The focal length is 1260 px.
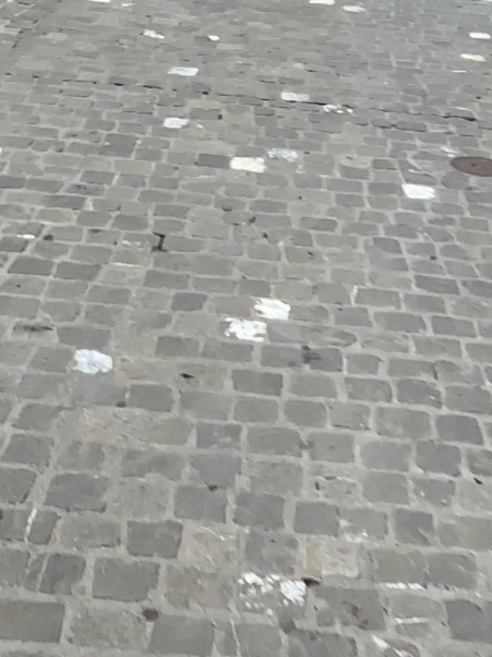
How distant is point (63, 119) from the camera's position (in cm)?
386

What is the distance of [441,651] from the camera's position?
1859 millimetres

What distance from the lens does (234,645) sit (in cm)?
183

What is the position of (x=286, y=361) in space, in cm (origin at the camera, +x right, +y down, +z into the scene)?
(9, 7, 261)

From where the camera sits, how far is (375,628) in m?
1.89

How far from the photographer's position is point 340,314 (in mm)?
2824

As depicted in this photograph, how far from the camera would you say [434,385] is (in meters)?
2.57

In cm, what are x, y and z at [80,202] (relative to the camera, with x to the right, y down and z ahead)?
(-43, -33, 328)

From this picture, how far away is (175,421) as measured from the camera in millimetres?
2376

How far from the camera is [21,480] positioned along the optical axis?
84.8 inches

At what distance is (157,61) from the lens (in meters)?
4.52

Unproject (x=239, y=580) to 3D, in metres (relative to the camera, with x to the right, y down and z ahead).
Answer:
(-0.01, 0.39, 1.97)
